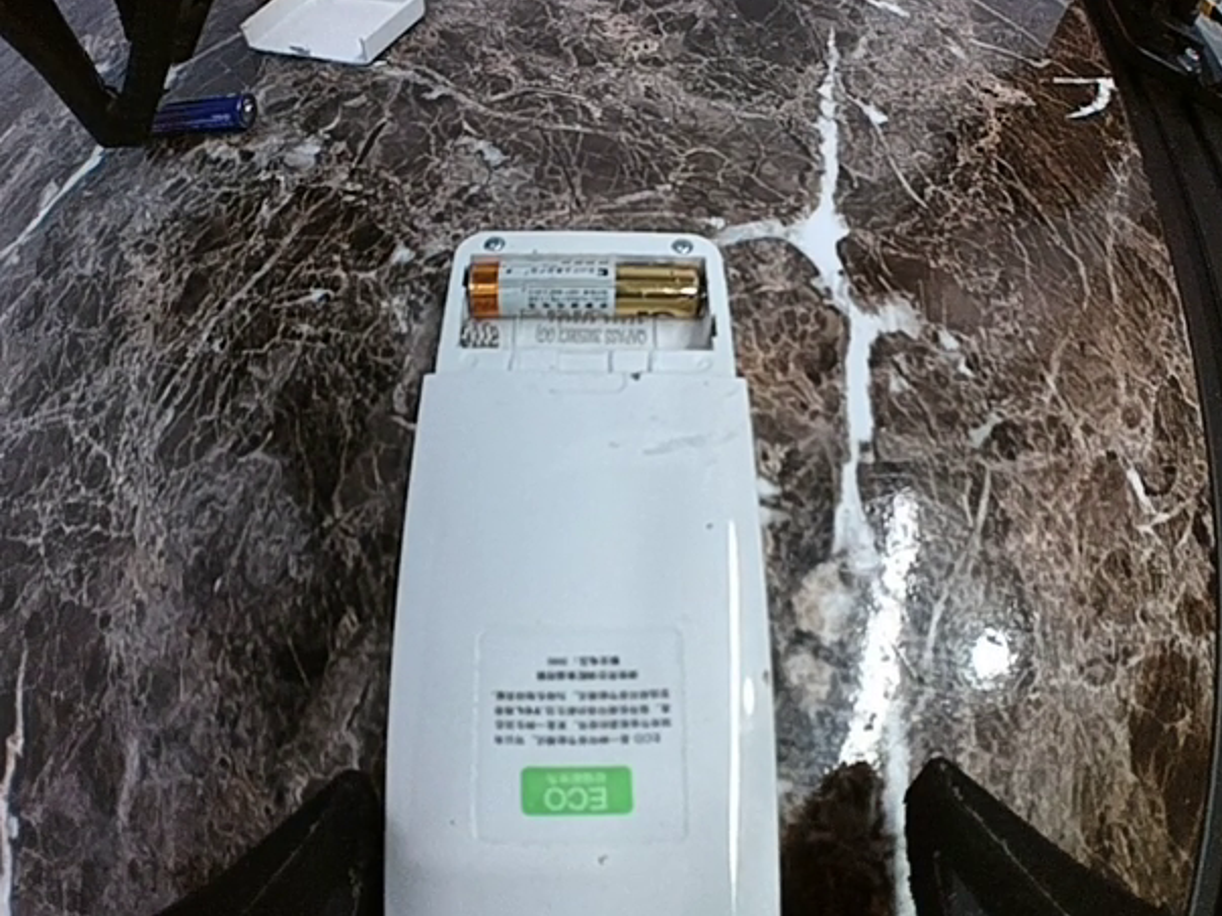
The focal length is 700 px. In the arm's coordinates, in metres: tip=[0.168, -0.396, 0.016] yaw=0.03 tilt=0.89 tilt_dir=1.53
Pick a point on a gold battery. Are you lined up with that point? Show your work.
Gold battery: at (588, 286)
Where the gripper would land if lowered straight down: (648, 811)
Gap right in the image ~ -0.009 m
Gap up in the image ~ 0.088 m
Image right, in the arm's axes = (cos(yaw), sin(yaw)) = (cos(0.03), sin(0.03)) = (1.000, 0.030)
Image up, in the arm's axes = (-sin(yaw), cos(yaw)) = (-0.030, 1.000)
Move = gap right * image right + gap up * image up = -0.009 * (1.000, 0.030) + 0.088 * (-0.030, 1.000) = (-0.012, 0.088) m
New position = tip + move = (0.168, -0.396) + (-0.012, 0.088) = (0.156, -0.308) m
Length of the move = sqrt((-0.012)**2 + 0.088**2) = 0.089 m
Lined up (within 0.02 m)? 0.089 >= 0.02, so no
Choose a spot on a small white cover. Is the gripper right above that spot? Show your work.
Small white cover: at (335, 17)
Where the gripper would land if lowered straight down: (648, 811)
Gap right in the image ~ -0.095 m
Gap up in the image ~ 0.213 m
Image right, in the arm's axes = (cos(yaw), sin(yaw)) = (cos(0.03), sin(0.03)) = (1.000, 0.030)
Image up, in the arm's axes = (-sin(yaw), cos(yaw)) = (-0.030, 1.000)
Move = gap right * image right + gap up * image up = -0.095 * (1.000, 0.030) + 0.213 * (-0.030, 1.000) = (-0.101, 0.210) m
New position = tip + move = (0.168, -0.396) + (-0.101, 0.210) = (0.067, -0.186) m
Length of the move = sqrt((-0.101)**2 + 0.210**2) = 0.233 m
Lined up (within 0.02 m)? 0.233 >= 0.02, so no
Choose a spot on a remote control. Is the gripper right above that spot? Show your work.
Remote control: at (588, 623)
Where the gripper would land if lowered straight down: (648, 811)
Gap right in the image ~ -0.008 m
Gap up in the image ~ 0.027 m
Image right, in the arm's axes = (cos(yaw), sin(yaw)) = (cos(0.03), sin(0.03)) = (1.000, 0.030)
Image up, in the arm's axes = (-sin(yaw), cos(yaw)) = (-0.030, 1.000)
Move = gap right * image right + gap up * image up = -0.008 * (1.000, 0.030) + 0.027 * (-0.030, 1.000) = (-0.009, 0.027) m
New position = tip + move = (0.168, -0.396) + (-0.009, 0.027) = (0.159, -0.369) m
Length of the move = sqrt((-0.009)**2 + 0.027**2) = 0.028 m
Lined up (within 0.02 m)? 0.028 >= 0.02, so no
